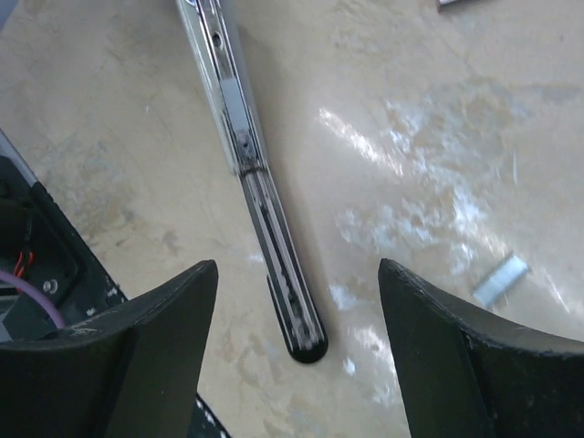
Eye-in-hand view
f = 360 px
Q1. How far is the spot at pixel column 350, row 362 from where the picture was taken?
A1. approx. 24.8 cm

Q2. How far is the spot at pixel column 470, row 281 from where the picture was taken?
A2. approx. 22.7 cm

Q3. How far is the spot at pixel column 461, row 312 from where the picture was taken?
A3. approx. 8.9 cm

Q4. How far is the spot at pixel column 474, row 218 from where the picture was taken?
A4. approx. 23.1 cm

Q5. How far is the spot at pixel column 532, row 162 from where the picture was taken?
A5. approx. 22.2 cm

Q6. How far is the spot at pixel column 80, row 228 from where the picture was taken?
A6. approx. 35.9 cm

